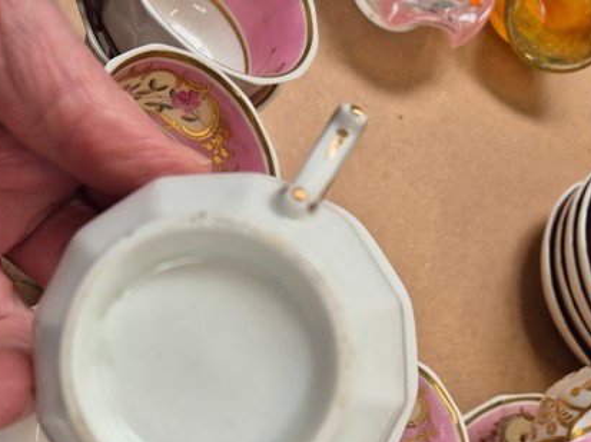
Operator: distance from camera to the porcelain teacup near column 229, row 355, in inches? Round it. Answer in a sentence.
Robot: Seen from the camera, the porcelain teacup near column 229, row 355 lies at a depth of 12 inches.
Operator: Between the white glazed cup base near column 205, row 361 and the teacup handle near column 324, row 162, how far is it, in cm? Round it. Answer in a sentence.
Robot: The distance from the teacup handle near column 324, row 162 to the white glazed cup base near column 205, row 361 is 5 centimeters.
